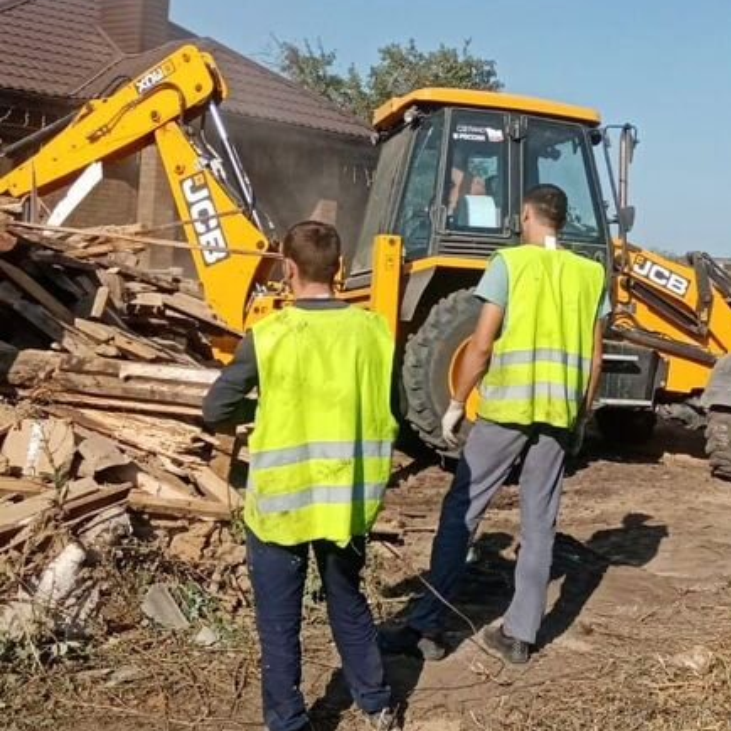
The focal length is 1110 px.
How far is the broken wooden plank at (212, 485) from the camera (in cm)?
557.4
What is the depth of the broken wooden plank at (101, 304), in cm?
697.7
